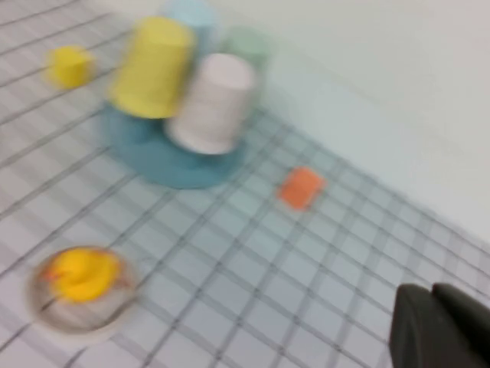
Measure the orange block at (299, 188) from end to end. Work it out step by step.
Real size ≈ 4.8 cm
Edges: (288, 203), (312, 171)
Size in the image = √((312 − 288)² + (203 − 171)²) = 40 px
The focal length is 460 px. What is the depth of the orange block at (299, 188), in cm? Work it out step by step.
Distance from the camera = focal length × real size / size in the image = 460 × 4.8 / 40 = 55.2 cm
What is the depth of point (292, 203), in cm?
55.0
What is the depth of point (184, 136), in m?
0.468
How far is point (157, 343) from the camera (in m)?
0.384
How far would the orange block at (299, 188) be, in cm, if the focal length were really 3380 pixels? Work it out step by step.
Distance from the camera = focal length × real size / size in the image = 3380 × 4.8 / 40 = 405.6 cm
